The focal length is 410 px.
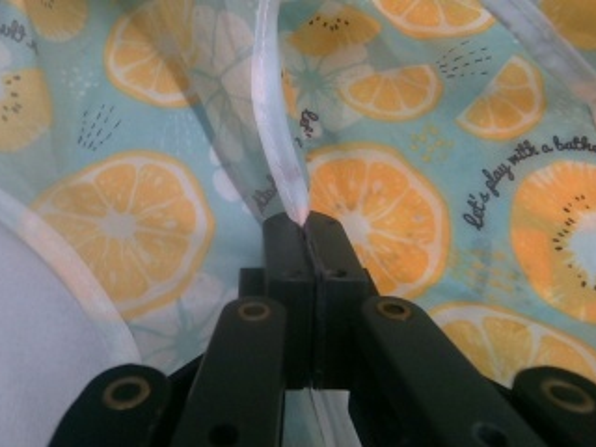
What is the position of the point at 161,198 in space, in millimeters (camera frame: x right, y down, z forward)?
(-36, -7, 103)

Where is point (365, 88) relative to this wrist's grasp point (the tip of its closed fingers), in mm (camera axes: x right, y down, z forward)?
(24, -52, 27)

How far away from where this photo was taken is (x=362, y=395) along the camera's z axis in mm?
74

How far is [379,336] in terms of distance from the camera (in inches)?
2.62

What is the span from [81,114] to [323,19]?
0.086 m

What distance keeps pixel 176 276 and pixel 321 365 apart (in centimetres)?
3.9

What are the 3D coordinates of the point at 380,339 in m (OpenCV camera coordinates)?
(0.013, 0.019, 0.066)

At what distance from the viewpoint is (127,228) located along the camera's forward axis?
0.319 feet

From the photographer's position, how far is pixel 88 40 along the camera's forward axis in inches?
5.03

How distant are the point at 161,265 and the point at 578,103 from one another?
0.138m

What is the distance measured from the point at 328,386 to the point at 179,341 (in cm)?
3.6

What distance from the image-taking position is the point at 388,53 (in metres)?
0.141

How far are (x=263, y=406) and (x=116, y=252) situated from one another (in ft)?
0.226

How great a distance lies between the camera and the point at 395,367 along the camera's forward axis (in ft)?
0.196

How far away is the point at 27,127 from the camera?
12.4 cm

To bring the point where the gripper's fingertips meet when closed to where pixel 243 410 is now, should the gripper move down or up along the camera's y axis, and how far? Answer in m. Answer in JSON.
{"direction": "down", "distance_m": 0.017}

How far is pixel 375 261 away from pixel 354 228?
14mm

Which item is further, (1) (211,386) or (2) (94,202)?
(2) (94,202)

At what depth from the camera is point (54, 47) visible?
12.9cm

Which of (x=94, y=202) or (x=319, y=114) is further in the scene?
(x=319, y=114)

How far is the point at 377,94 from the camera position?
5.47 inches

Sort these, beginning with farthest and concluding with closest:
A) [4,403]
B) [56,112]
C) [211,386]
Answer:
1. [56,112]
2. [4,403]
3. [211,386]

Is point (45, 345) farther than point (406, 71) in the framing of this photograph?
No

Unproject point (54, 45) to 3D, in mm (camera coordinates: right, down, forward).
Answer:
(-82, -60, 129)

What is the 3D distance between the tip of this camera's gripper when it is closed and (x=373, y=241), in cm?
2.7

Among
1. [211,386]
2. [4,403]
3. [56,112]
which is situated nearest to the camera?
[211,386]

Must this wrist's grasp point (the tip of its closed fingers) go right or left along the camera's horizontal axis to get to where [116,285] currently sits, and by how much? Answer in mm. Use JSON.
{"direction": "left", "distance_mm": 51}
